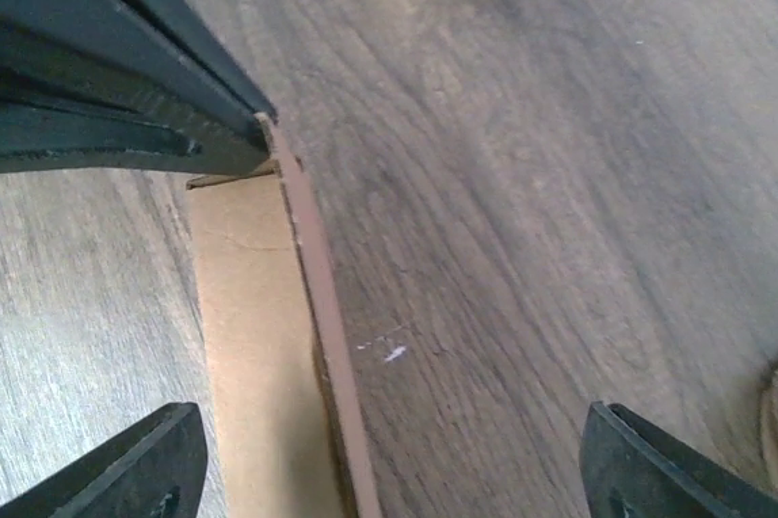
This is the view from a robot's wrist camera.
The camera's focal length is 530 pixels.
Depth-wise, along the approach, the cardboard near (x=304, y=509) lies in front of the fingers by 1 centimetre.
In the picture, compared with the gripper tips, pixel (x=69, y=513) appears lower.
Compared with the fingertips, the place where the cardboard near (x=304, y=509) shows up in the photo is lower.
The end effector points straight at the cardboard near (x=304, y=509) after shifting 2 centimetres left and 3 centimetres down.
